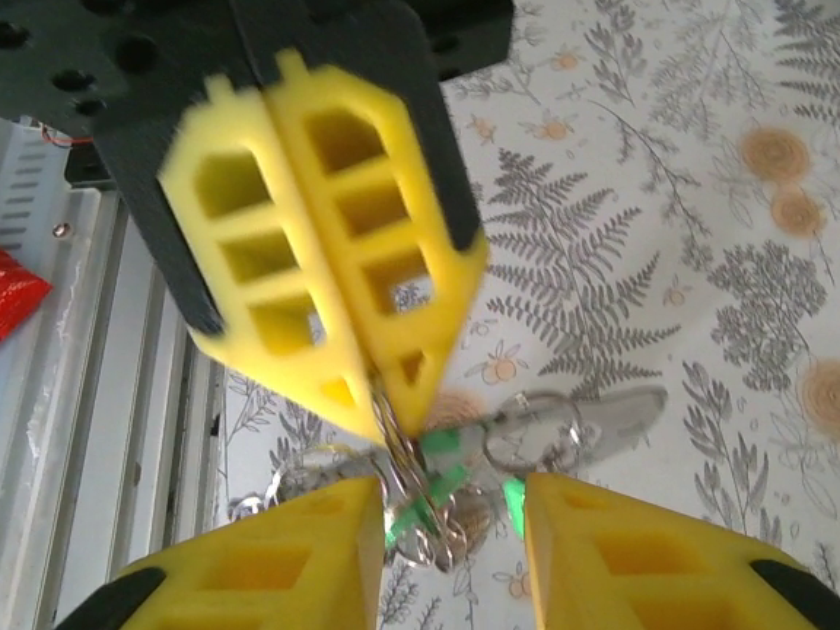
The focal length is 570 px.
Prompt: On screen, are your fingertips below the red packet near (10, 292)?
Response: yes

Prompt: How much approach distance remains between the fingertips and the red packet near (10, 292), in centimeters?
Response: 20.5 cm

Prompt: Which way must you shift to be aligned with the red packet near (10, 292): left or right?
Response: left

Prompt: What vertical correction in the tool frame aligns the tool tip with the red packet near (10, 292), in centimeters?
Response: 6.0 cm down

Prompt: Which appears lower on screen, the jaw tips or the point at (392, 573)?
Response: the point at (392, 573)

